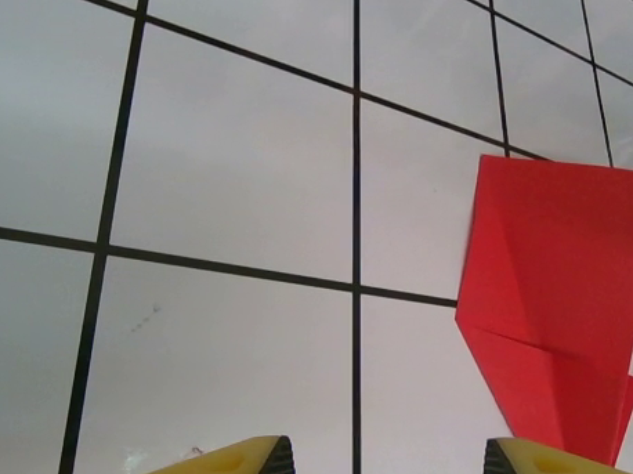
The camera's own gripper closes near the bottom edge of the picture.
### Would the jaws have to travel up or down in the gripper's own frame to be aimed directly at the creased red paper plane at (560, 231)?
down

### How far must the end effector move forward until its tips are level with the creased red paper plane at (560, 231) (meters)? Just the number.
0.191

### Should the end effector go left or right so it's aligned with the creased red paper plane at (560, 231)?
right

